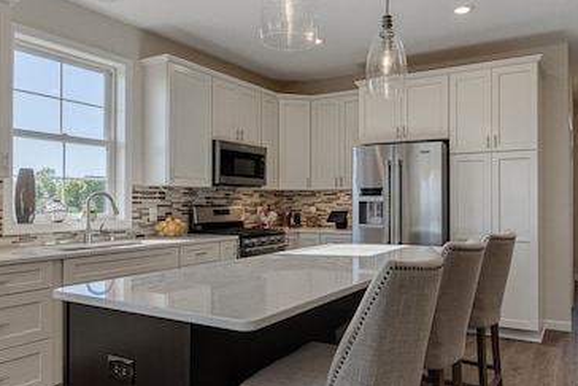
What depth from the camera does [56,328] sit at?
291cm

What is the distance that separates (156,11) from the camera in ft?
12.6

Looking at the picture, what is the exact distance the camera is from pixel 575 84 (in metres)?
5.92

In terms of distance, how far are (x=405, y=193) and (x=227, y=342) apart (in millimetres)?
3108

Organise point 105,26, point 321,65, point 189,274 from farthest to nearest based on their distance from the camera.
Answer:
point 321,65
point 105,26
point 189,274

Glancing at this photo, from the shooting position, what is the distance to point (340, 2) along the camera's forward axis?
3570 millimetres

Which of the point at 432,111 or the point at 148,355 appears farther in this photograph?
the point at 432,111

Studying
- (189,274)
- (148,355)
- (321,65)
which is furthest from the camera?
(321,65)

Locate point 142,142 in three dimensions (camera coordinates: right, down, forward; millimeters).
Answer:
(-1234, -430, 4219)

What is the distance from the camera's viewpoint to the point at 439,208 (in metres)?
4.13

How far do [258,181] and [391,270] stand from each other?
3930 mm

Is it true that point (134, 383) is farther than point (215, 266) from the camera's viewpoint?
No

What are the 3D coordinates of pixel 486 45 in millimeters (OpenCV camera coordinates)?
(1854, -1378, 4378)

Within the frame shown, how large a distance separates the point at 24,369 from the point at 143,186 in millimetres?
1820

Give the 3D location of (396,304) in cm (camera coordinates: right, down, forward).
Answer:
(28, 29, 122)

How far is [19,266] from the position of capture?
2.73 metres

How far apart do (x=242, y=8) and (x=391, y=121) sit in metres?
1.75

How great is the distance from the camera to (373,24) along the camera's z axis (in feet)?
13.1

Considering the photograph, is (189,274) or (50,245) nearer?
(189,274)

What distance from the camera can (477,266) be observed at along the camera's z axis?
189 centimetres

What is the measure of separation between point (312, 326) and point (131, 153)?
2.66 metres

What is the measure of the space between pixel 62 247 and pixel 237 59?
2706 millimetres

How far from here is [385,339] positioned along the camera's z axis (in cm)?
123
